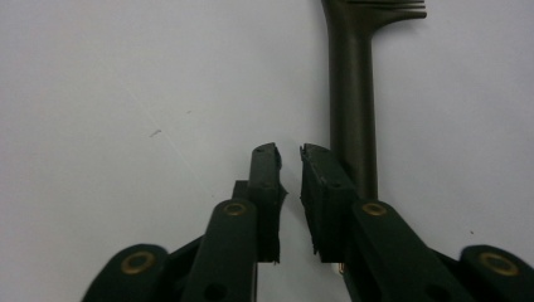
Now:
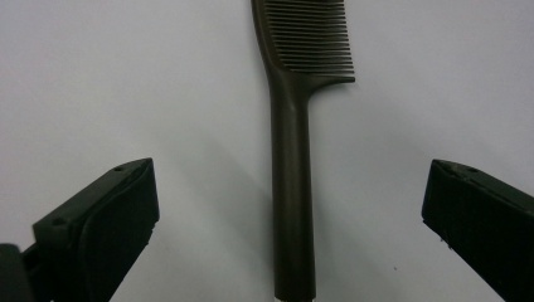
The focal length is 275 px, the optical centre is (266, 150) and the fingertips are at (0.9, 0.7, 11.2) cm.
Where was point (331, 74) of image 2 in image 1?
[400, 9]
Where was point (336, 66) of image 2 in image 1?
[405, 1]
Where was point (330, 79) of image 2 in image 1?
[398, 15]
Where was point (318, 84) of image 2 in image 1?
[383, 20]
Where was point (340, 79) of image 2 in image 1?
[410, 15]
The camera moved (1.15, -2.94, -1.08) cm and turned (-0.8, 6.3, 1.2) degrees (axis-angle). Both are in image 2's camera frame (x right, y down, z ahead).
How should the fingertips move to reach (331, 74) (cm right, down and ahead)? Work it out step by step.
Same point in image 1: (400, 9)
Lens distortion: small
With the camera's turn undone = (400, 9) rotated by (0.8, -6.3, -1.2) degrees = (362, 8)
Shift in y = 8 − 74 = -66 px
Pixels from centre = 8 − 150 = -142 px
Depth = (focal length × move down − pixels from centre × move ahead) / shift = (275 × (-2.94) − (-142) × (-1.08)) / (-66) = (-808.5 − 153.36) / (-66) = -961.86 / (-66) = 14.6 cm
Right of the camera = (x − centre x) × depth / focal length = (331 − 266) × 14.6 / 275 = 3.5 cm
Down from the camera = (y − centre y) × depth / focal length = (74 − 150) × 14.6 / 275 = -4.0 cm
Offset = (right, down, depth) − fingertips = (3.5, -4.0, 14.6) − (0.9, 0.7, 11.2) = (2.6, -4.7, 3.4) cm
Would the fingertips close on that exact spot? no
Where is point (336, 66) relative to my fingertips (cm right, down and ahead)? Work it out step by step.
Same point in image 1: (405, 1)
Lens distortion: small
With the camera's turn undone = (405, 1) rotated by (0.8, -6.3, -1.2) degrees = (367, 1)
Shift in y = 1 − 66 = -65 px
Pixels from centre = 1 − 150 = -149 px
Depth = (focal length × move down − pixels from centre × move ahead) / shift = (275 × (-2.94) − (-149) × (-1.08)) / (-65) = (-808.5 − 160.92) / (-65) = -969.42 / (-65) = 14.9 cm
Right of the camera = (x − centre x) × depth / focal length = (336 − 266) × 14.9 / 275 = 3.8 cm
Down from the camera = (y − centre y) × depth / focal length = (66 − 150) × 14.9 / 275 = -4.6 cm
Offset = (right, down, depth) − fingertips = (3.8, -4.6, 14.9) − (0.9, 0.7, 11.2) = (2.9, -5.3, 3.7) cm
Would the fingertips close on that exact spot? no
